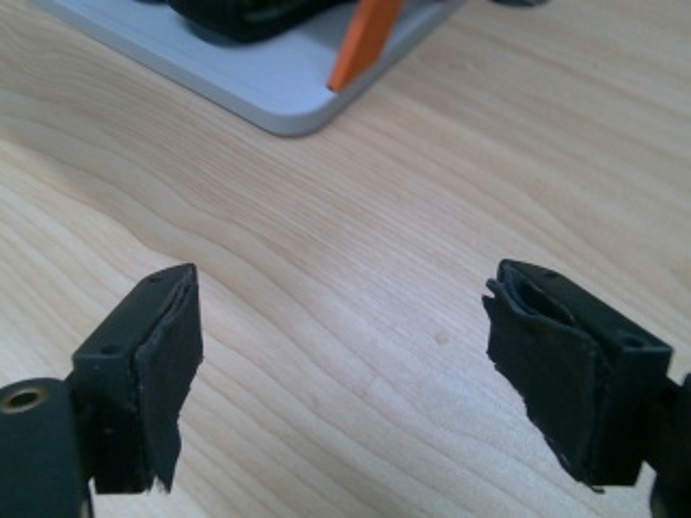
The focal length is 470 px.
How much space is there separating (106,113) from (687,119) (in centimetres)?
29.8

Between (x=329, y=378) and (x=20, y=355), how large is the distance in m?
0.11

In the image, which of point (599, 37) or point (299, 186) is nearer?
point (299, 186)

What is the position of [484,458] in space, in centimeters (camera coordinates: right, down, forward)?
(4.5, 6.4, 15.5)

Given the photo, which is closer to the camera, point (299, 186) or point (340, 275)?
point (340, 275)

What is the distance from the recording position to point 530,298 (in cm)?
9.2

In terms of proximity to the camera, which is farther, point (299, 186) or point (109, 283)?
point (299, 186)

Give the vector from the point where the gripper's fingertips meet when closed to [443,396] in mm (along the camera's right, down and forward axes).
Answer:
(34, 41, 53)

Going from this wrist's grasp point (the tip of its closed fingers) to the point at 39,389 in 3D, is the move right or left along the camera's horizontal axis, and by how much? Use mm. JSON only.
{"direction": "left", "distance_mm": 42}

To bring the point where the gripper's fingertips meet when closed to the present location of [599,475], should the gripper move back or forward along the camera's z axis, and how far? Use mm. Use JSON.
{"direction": "back", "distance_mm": 37}

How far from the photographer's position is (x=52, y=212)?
197mm

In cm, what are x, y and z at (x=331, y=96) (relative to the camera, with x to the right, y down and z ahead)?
(-0.7, -7.9, 22.8)

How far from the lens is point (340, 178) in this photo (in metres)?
0.22

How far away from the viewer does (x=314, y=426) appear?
156 mm

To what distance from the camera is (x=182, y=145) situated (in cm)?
22.3

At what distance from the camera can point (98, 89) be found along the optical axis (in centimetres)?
24.3

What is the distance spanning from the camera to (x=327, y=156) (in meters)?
0.23

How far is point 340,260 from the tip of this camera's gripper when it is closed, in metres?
0.08

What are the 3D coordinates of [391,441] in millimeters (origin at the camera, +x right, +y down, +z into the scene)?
(15, 60, 156)

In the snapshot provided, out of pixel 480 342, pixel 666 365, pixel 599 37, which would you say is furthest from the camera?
pixel 599 37

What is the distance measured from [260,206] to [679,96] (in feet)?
0.76

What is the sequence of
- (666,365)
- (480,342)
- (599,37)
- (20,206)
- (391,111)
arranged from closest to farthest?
(666,365), (480,342), (20,206), (391,111), (599,37)

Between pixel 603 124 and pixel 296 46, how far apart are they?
0.16 m

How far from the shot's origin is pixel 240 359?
0.17 metres

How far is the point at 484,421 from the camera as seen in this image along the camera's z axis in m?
0.16

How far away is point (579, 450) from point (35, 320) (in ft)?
0.59

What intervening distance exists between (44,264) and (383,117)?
171 millimetres
